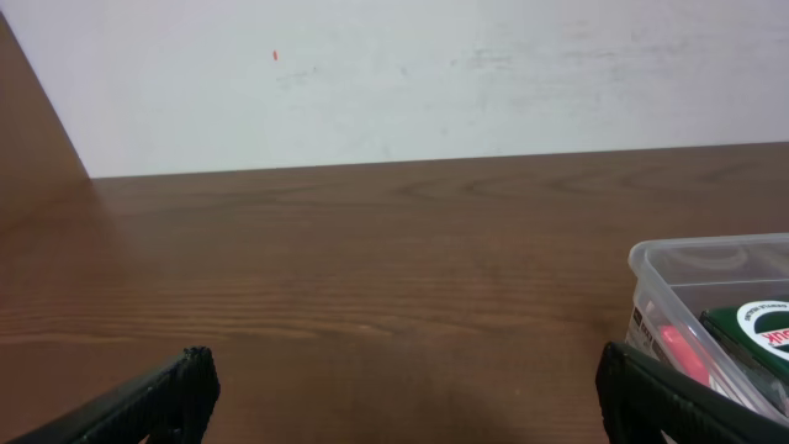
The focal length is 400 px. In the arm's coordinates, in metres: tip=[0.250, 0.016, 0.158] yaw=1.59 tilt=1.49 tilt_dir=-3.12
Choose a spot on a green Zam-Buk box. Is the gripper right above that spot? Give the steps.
Green Zam-Buk box: pixel (748, 327)
Going straight down, the gripper lands: below the picture
Offset right in the picture ≈ 0.197 m
Offset up in the picture ≈ 0.099 m
Picture right, in the arm's axes = (cos(yaw), sin(yaw)) = (cos(1.59), sin(1.59)) = (-0.019, 1.000)
Picture up, in the arm's axes = (-sin(yaw), cos(yaw)) = (-1.000, -0.019)
Move = offset right × picture right + offset up × picture up = 0.197 × (-0.019, 1.000) + 0.099 × (-1.000, -0.019) = (-0.103, 0.195) m
Target = tip + move = (0.250, 0.016) + (-0.103, 0.195) = (0.147, 0.211) m
Length of the move = √((-0.103)² + 0.195²) = 0.221 m
Lined up (within 0.02 m)? 0.221 ≥ 0.02, so no
